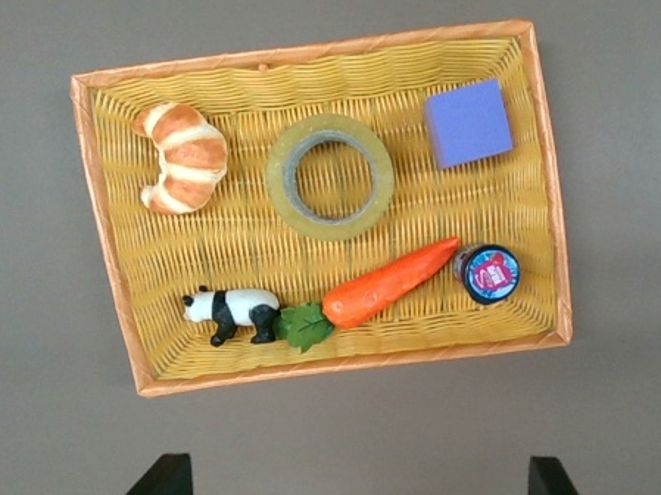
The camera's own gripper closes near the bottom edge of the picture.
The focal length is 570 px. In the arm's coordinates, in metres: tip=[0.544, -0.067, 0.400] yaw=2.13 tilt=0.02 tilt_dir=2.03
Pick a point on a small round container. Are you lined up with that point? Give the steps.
Small round container: at (485, 267)
Spot straight below the gripper: (379, 306)
Offset right in the picture ≈ 0.089 m
Offset up in the picture ≈ 0.037 m
Picture right, in the arm's axes = (cos(yaw), sin(yaw)) = (cos(2.13), sin(2.13)) = (-0.531, 0.848)
Picture up, in the arm's axes = (-sin(yaw), cos(yaw)) = (-0.848, -0.531)
Move = offset right × picture right + offset up × picture up = 0.089 × (-0.531, 0.848) + 0.037 × (-0.848, -0.531) = (-0.079, 0.056) m
New position = tip + move = (0.544, -0.067) + (-0.079, 0.056) = (0.465, -0.011) m
Distance to move = √((-0.079)² + 0.056²) = 0.097 m
Lined up (within 0.02 m)? 0.097 ≥ 0.02, so no
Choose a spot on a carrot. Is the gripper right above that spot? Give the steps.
Carrot: at (359, 298)
Spot straight below the gripper: (379, 306)
Offset right in the picture ≈ -0.018 m
Offset up in the picture ≈ 0.008 m
Picture right, in the arm's axes = (cos(yaw), sin(yaw)) = (cos(2.13), sin(2.13)) = (-0.531, 0.848)
Picture up, in the arm's axes = (-sin(yaw), cos(yaw)) = (-0.848, -0.531)
Move = offset right × picture right + offset up × picture up = -0.018 × (-0.531, 0.848) + 0.008 × (-0.848, -0.531) = (0.003, -0.020) m
New position = tip + move = (0.544, -0.067) + (0.003, -0.020) = (0.547, -0.087) m
Distance to move = √(0.003² + (-0.020)²) = 0.02022 m
Lined up (within 0.02 m)? 0.02022 ≥ 0.02, so no
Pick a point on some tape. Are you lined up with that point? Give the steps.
Tape: at (321, 128)
Spot straight below the gripper: (379, 306)
Offset right in the picture ≈ -0.046 m
Offset up in the picture ≈ 0.158 m
Picture right, in the arm's axes = (cos(yaw), sin(yaw)) = (cos(2.13), sin(2.13)) = (-0.531, 0.848)
Picture up, in the arm's axes = (-sin(yaw), cos(yaw)) = (-0.848, -0.531)
Move = offset right × picture right + offset up × picture up = -0.046 × (-0.531, 0.848) + 0.158 × (-0.848, -0.531) = (-0.110, -0.123) m
New position = tip + move = (0.544, -0.067) + (-0.110, -0.123) = (0.434, -0.190) m
Distance to move = √((-0.110)² + (-0.123)²) = 0.165 m
Lined up (within 0.02 m)? 0.165 ≥ 0.02, so no
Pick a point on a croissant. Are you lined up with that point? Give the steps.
Croissant: at (190, 143)
Spot straight below the gripper: (379, 306)
Offset right in the picture ≈ -0.159 m
Offset up in the picture ≈ 0.149 m
Picture right, in the arm's axes = (cos(yaw), sin(yaw)) = (cos(2.13), sin(2.13)) = (-0.531, 0.848)
Picture up, in the arm's axes = (-sin(yaw), cos(yaw)) = (-0.848, -0.531)
Move = offset right × picture right + offset up × picture up = -0.159 × (-0.531, 0.848) + 0.149 × (-0.848, -0.531) = (-0.042, -0.214) m
New position = tip + move = (0.544, -0.067) + (-0.042, -0.214) = (0.502, -0.281) m
Distance to move = √((-0.042)² + (-0.214)²) = 0.218 m
Lined up (within 0.02 m)? 0.218 ≥ 0.02, so no
